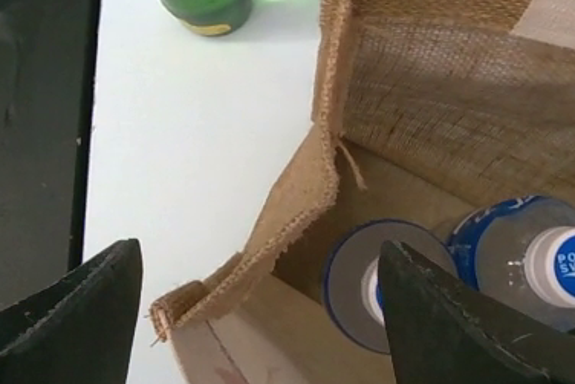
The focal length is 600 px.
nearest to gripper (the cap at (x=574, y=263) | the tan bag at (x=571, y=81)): the cap
